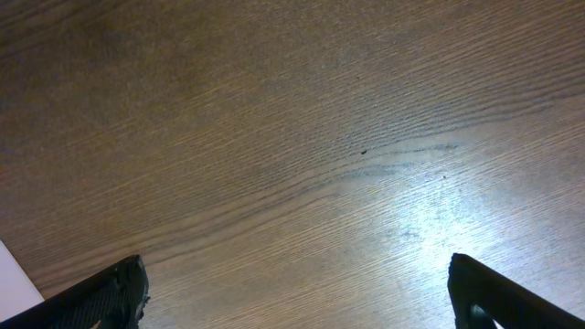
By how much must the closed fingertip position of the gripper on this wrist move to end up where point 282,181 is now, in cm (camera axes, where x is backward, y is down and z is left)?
(-12.2, -2.2, 0.5)

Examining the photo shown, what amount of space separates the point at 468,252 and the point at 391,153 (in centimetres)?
11.7

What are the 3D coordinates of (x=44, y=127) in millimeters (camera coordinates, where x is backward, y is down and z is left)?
(-192, -24, 161)

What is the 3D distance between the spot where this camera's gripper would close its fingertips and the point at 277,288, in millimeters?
163

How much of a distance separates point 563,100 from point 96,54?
0.33 meters

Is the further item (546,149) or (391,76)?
(546,149)

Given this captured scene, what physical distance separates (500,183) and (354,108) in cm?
13.5

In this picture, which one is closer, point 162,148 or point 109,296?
point 109,296

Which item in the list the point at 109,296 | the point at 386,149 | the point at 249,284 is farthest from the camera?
the point at 249,284

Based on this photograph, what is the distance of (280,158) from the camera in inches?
8.32

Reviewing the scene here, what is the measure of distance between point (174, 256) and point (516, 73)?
284 millimetres

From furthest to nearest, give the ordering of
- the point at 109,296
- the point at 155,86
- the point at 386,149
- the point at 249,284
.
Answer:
the point at 249,284
the point at 386,149
the point at 155,86
the point at 109,296

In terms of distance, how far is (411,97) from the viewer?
20.7 centimetres

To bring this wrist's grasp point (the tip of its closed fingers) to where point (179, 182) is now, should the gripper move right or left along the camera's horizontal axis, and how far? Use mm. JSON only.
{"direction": "left", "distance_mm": 78}

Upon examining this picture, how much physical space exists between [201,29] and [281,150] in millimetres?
92

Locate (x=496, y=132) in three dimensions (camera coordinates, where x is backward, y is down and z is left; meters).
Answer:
(-0.219, -0.023, -0.154)

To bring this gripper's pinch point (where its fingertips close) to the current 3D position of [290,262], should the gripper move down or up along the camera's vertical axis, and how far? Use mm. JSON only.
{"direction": "down", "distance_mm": 44}

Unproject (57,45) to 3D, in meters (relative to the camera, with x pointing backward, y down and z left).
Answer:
(-0.180, -0.072, 0.143)

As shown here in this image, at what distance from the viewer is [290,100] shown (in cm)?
20.1

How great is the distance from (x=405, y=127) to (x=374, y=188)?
0.05 m

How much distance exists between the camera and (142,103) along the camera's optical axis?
193mm

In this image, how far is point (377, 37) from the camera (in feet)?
0.64

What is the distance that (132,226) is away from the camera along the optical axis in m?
0.22

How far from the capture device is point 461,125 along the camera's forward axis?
0.22m

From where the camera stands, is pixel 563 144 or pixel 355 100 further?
pixel 563 144

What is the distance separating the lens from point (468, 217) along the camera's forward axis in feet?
0.78

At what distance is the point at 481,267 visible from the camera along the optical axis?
82mm
